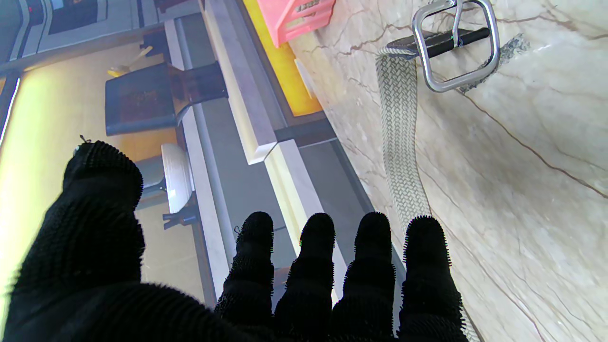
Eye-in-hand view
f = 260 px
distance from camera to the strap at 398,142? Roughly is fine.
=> That's 25 centimeters.
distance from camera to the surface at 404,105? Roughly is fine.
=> That's 23 centimeters.
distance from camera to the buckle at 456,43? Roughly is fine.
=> That's 14 centimeters.
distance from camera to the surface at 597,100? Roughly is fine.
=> That's 10 centimeters.
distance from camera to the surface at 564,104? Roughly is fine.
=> That's 12 centimeters.
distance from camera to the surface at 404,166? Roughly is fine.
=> That's 27 centimeters.
